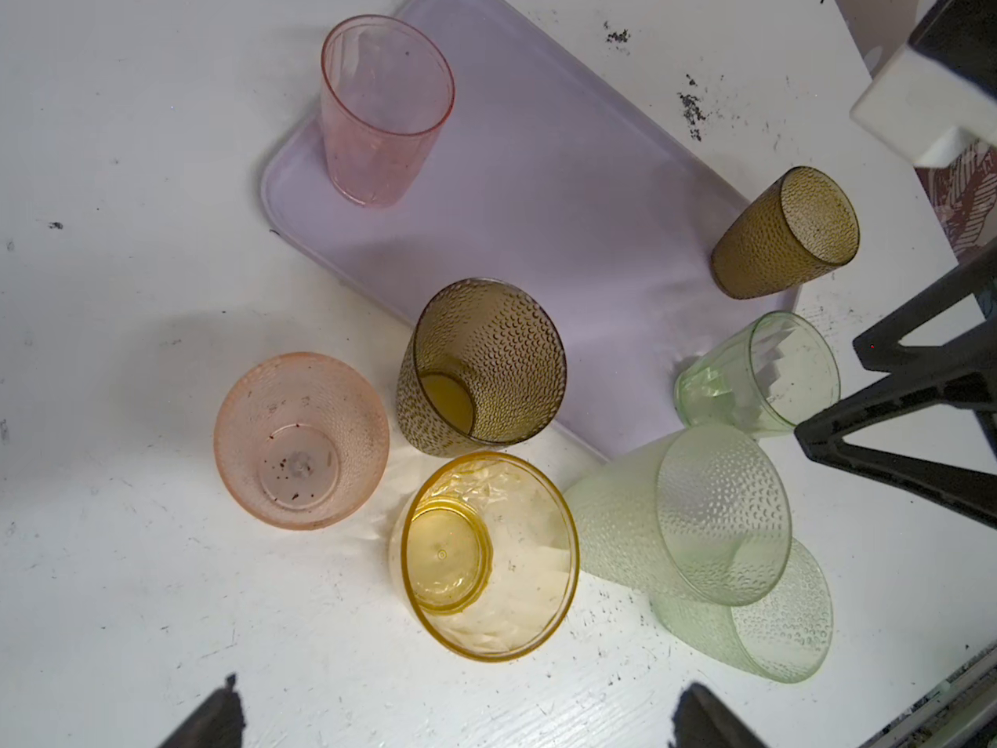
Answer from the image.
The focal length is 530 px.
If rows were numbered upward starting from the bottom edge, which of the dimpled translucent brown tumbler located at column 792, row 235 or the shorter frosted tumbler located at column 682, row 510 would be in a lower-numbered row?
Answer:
the shorter frosted tumbler
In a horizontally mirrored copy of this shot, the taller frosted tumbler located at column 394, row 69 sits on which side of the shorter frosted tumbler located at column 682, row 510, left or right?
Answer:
right
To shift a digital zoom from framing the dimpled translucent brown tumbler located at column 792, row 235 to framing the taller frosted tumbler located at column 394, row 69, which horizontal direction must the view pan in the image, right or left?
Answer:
left
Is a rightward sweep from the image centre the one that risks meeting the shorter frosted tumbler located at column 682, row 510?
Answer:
yes
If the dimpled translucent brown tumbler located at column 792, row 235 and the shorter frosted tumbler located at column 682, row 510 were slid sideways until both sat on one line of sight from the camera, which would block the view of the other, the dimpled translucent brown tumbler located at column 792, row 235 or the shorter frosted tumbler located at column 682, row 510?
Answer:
the shorter frosted tumbler
